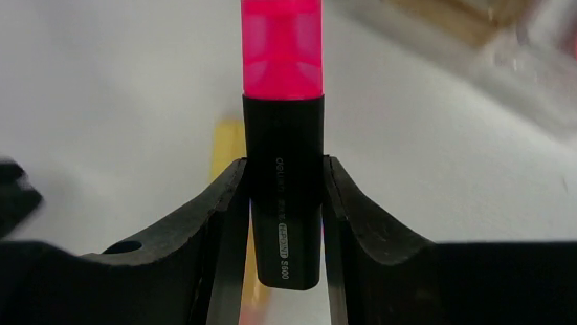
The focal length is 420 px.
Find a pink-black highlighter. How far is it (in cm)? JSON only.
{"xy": [282, 27], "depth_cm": 12.3}
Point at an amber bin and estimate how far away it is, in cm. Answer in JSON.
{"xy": [470, 6], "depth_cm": 19.0}
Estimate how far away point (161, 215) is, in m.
0.284
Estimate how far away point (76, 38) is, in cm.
31.1
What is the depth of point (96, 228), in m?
0.295
